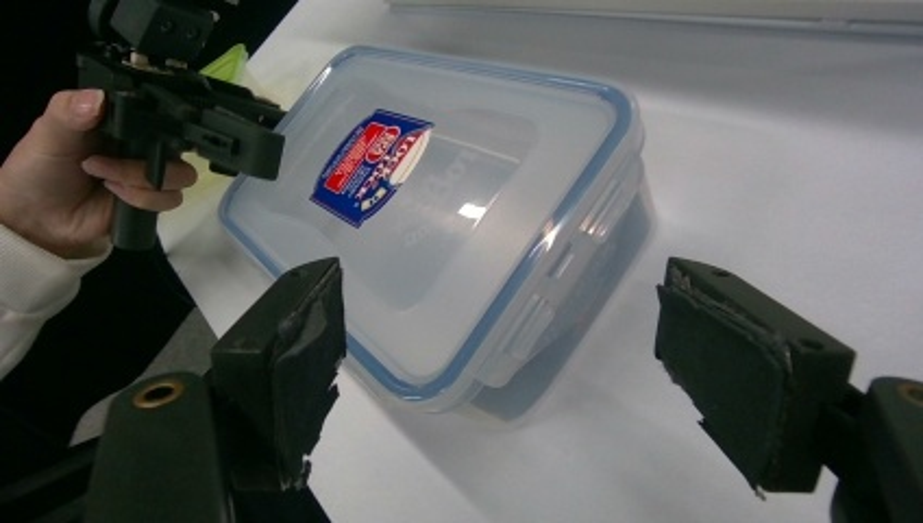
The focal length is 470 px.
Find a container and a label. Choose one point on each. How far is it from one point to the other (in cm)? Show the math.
Container: pixel (462, 173), depth ≈ 16.5 cm
Label: pixel (371, 166), depth ≈ 19.3 cm
Gap across the image ≈ 3.8 cm
Depth gap = 19.3 − 16.5 = 2.8 cm
Straight-line distance = √(gap across the image² + depth gap²) = √(3.8² + 2.8²) = 4.7 cm
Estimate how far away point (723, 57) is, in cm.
21.7
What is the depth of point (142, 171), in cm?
26.4
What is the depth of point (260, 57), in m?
0.501
